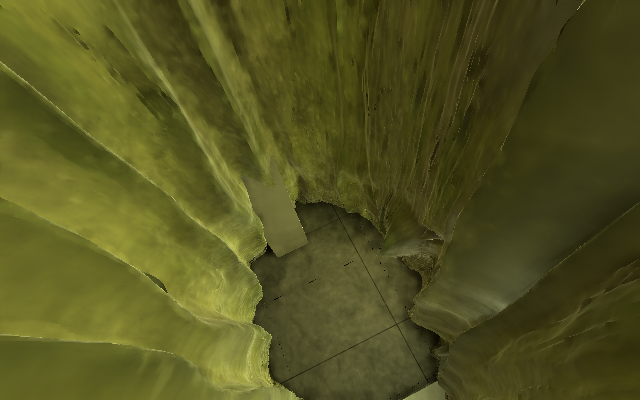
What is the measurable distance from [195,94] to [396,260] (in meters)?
1.730

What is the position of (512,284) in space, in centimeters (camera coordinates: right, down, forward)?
(39.6, 17.4, 71.9)

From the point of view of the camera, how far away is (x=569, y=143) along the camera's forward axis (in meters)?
0.378

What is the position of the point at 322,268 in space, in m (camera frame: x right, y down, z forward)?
(0.017, 0.462, 2.353)

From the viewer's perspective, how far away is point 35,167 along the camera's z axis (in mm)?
559

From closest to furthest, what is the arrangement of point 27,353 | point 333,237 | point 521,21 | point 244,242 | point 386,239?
1. point 27,353
2. point 521,21
3. point 386,239
4. point 244,242
5. point 333,237

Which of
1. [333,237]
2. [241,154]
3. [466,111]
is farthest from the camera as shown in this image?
[333,237]

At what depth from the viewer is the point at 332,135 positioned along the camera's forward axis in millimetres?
1390

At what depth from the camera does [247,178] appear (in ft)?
5.165

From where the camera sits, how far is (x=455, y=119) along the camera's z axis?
759 millimetres

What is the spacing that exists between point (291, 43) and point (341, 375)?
1825mm

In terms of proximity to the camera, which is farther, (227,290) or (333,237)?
(333,237)

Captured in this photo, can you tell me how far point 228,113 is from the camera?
105.0cm

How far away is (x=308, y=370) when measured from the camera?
207.2cm

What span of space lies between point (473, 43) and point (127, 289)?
0.707m

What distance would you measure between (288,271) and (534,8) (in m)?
2.099

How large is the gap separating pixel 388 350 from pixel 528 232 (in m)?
1.743

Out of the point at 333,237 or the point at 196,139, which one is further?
the point at 333,237

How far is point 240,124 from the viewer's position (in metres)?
1.115

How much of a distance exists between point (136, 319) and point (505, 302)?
77.8 cm

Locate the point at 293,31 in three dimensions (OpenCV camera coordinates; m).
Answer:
(-0.069, -0.438, 0.907)

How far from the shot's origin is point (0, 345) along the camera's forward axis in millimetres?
273

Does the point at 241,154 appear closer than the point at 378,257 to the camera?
Yes
